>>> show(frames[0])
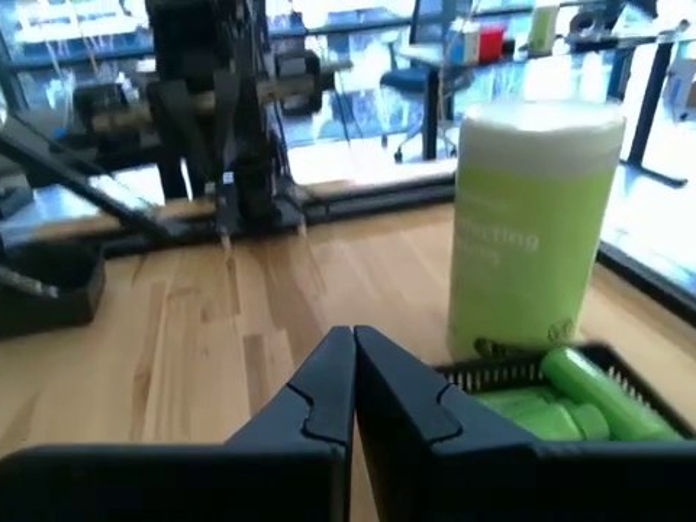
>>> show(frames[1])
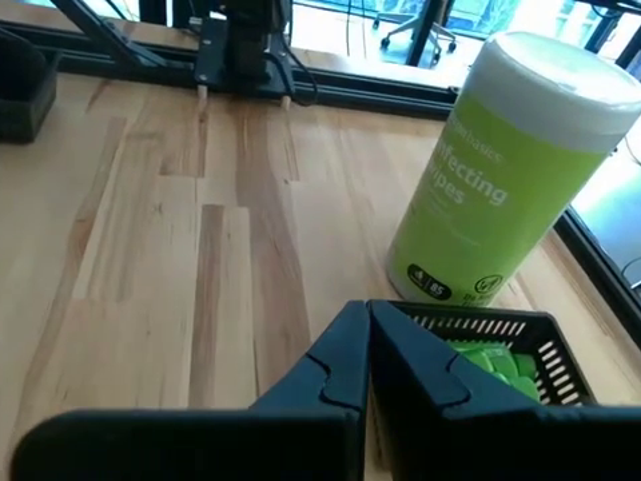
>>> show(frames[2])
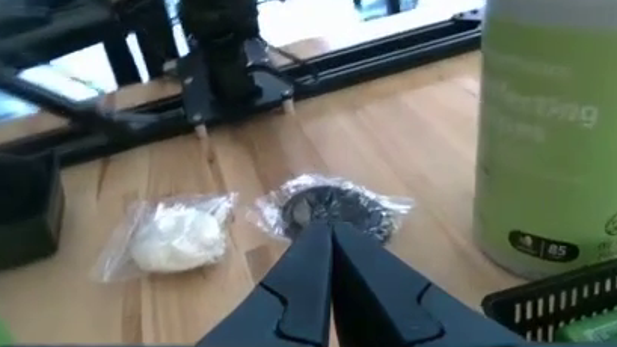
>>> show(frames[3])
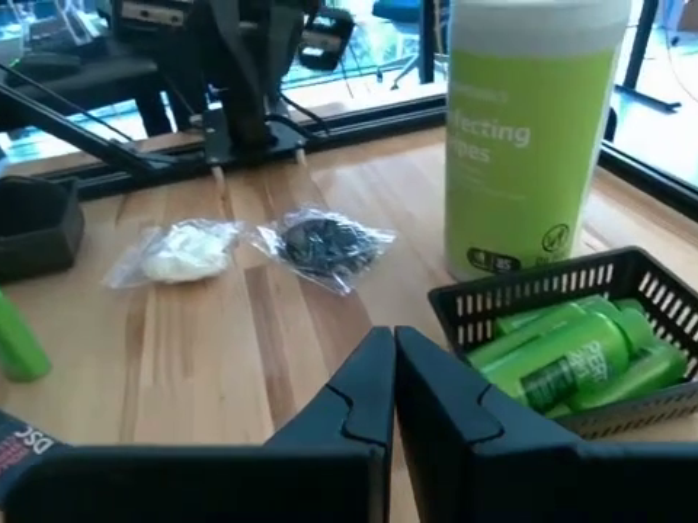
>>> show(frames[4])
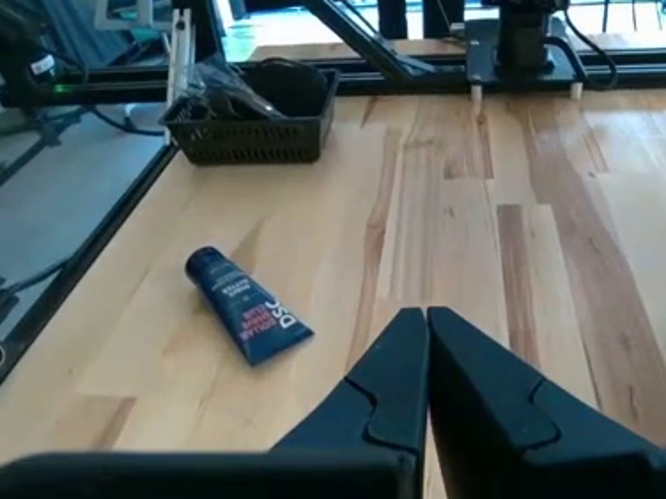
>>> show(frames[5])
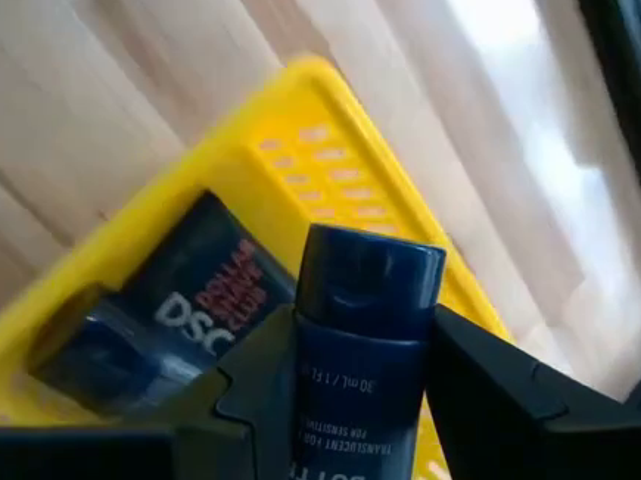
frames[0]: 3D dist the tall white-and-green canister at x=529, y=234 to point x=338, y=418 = 292 mm
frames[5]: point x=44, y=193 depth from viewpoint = 132 mm
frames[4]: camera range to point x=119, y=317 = 414 mm
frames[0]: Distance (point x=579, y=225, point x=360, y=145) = 3494 mm
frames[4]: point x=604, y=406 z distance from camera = 305 mm
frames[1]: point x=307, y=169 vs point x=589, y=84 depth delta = 247 mm
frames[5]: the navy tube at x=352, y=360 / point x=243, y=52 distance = 110 mm
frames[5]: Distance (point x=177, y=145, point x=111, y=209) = 28 mm
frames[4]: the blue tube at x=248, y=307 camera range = 380 mm
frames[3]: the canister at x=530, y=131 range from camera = 285 mm
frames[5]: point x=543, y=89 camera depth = 220 mm
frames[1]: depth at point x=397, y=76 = 695 mm
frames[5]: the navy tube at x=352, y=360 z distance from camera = 85 mm
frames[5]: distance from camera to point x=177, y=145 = 147 mm
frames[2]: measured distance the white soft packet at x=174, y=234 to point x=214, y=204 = 48 mm
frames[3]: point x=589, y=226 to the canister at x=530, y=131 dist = 200 mm
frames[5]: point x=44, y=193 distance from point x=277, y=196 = 68 mm
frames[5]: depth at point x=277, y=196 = 159 mm
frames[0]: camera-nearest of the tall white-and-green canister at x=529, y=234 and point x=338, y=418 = Point x=338, y=418
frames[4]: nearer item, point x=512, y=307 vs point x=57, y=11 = Point x=512, y=307
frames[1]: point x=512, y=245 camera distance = 303 mm
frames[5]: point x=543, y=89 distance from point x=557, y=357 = 142 mm
